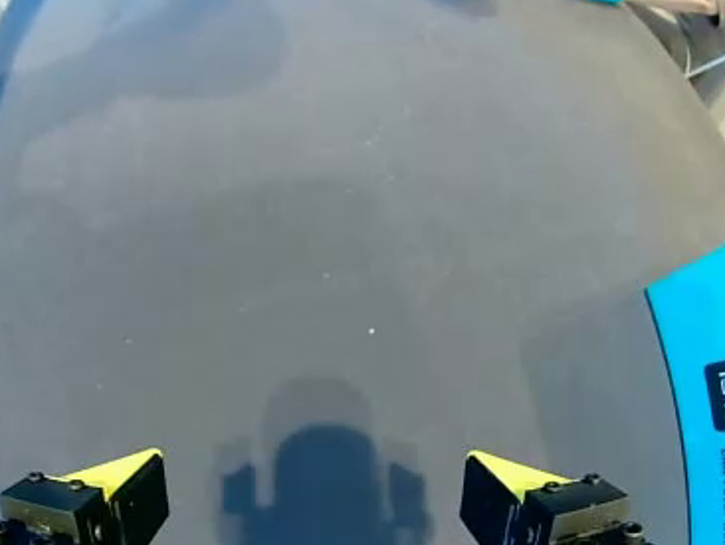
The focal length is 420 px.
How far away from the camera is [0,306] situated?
245 mm

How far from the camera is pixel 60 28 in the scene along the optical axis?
0.36m

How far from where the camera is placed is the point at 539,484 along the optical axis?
0.08 m

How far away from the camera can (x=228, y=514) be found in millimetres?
222

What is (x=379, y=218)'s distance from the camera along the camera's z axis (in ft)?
0.98

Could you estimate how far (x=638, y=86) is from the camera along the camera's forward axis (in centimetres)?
40.2

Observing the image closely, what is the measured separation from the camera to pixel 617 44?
428mm

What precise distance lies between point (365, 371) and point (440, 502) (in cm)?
10.1

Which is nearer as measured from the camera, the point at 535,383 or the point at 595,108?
the point at 535,383

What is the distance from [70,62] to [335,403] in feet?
1.47

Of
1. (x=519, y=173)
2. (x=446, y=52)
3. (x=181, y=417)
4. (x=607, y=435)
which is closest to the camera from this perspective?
(x=181, y=417)

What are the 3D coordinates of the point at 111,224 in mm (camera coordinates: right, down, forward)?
(-190, -40, 278)

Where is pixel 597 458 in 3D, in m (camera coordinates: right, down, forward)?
(0.181, 0.133, 0.255)

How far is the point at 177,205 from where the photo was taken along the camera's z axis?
0.29 meters

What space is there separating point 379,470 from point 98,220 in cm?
27.7

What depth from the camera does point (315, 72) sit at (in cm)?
34.2

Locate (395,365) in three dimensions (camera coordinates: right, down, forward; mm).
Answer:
(22, 60, 265)

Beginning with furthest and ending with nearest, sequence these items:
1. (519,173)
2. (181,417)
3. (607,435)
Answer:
(519,173), (607,435), (181,417)

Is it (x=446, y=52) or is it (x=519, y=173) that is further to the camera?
(x=446, y=52)

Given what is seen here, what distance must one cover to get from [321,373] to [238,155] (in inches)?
6.98

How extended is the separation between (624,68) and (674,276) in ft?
0.93

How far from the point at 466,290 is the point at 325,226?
0.11m

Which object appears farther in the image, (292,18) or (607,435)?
(292,18)
